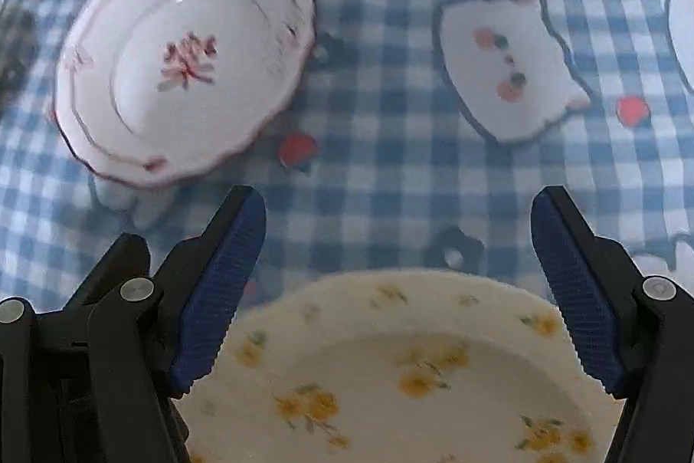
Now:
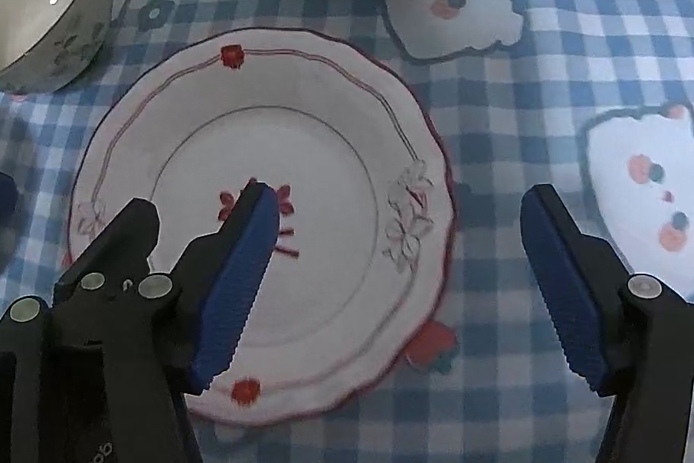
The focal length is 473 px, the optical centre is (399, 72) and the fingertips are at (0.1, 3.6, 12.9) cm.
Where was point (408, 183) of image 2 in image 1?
[289, 23]
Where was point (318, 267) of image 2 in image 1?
[224, 86]
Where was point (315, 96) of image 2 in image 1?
out of view
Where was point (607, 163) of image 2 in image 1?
[456, 31]
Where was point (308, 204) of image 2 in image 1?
[225, 48]
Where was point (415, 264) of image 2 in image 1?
[283, 72]
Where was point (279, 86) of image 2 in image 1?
out of view
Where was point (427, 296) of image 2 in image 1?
[285, 89]
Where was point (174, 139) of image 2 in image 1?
[140, 11]
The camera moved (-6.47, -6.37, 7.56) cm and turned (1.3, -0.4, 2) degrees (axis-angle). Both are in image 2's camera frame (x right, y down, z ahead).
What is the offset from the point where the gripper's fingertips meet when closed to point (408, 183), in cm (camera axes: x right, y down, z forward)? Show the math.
Same point in image 1: (289, 23)
Lens distortion: small
With the camera's turn undone = (289, 23) rotated by (-1.3, 0.4, -2) degrees = (291, 38)
Parallax in y = 38 - 183 = -145 px
Pixels from centre = 38 - 72 = -34 px
Depth = (focal length · move down - pixels from centre · move ahead) / parallax = (473 · (-6.37) - (-34) · 7.56) / (-145) = (-3013.01 - (-257.04)) / (-145) = -2755.97 / (-145) = 19.0 cm
Right of the camera = (x - centre x) · depth / focal length = (408 - 399) · 19.0 / 473 = 0.4 cm
Down from the camera = (y - centre y) · depth / focal length = (183 - 72) · 19.0 / 473 = 4.5 cm
Offset = (right, down, depth) - fingertips = (0.4, 4.5, 19.0) - (0.1, 3.6, 12.9) = (0.3, 0.9, 6.1) cm
If I closed now, would that point be between the fingertips? no
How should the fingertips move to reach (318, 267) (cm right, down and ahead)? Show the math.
Same point in image 1: (224, 86)
Lens distortion: too large to triangulate
Depth ≈ 19.0 cm
Right of the camera ≈ -3.5 cm
Down from the camera ≈ 8.4 cm
Offset = (right, down, depth) - fingertips = (-3.5, 8.4, 19.0) - (0.1, 3.6, 12.9) = (-3.6, 4.8, 6.1) cm
If I closed now, would that point be between the fingertips? no
